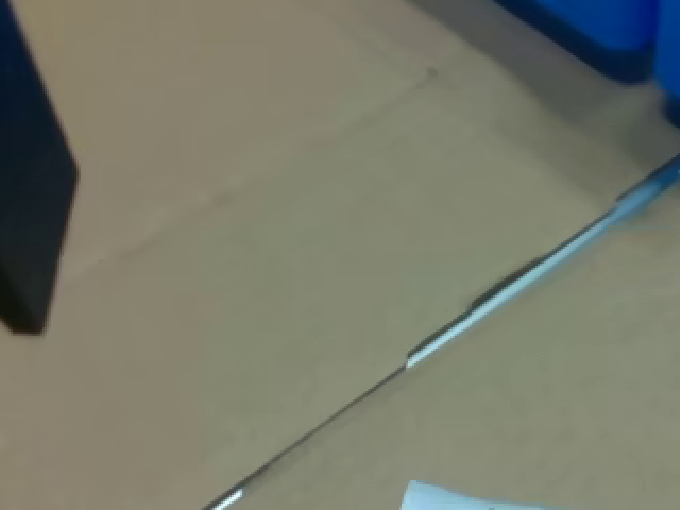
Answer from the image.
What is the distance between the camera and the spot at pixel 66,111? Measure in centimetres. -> 38.6 centimetres
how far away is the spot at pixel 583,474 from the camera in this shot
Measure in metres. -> 0.299 metres
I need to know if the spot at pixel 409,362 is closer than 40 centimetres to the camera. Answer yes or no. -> yes
